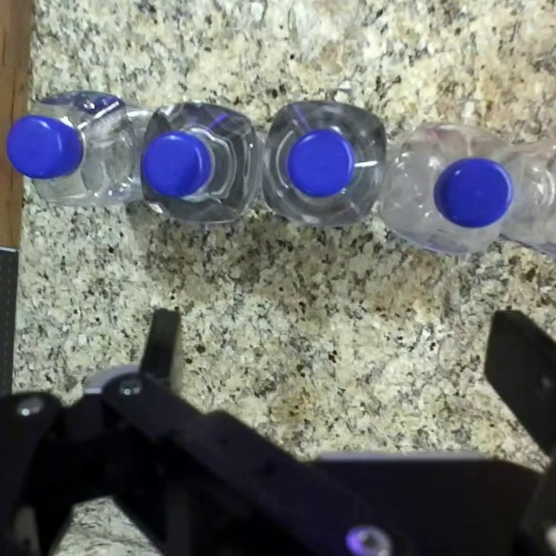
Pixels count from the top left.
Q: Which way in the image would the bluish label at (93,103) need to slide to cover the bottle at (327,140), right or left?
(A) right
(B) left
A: A
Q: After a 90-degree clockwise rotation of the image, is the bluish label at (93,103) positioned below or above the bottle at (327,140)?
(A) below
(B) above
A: B
